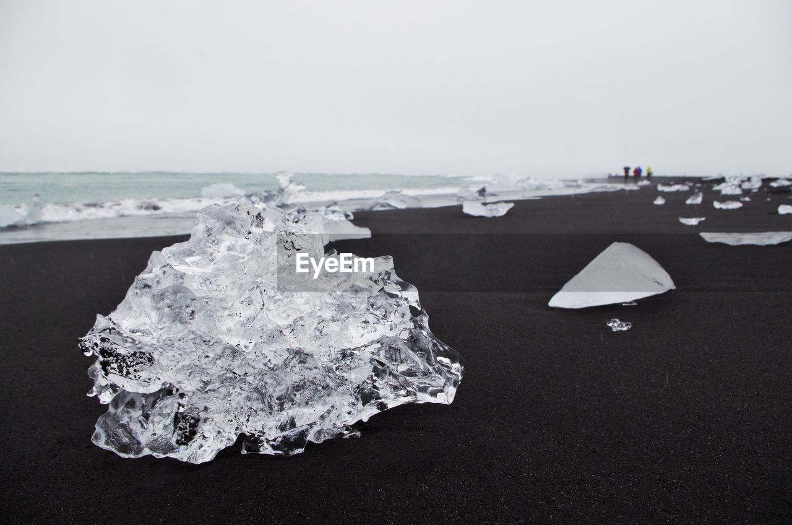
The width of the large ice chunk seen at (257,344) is 0.70 m.
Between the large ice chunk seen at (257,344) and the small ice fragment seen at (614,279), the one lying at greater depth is the small ice fragment.
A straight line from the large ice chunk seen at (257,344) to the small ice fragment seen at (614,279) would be 1.31 m long.
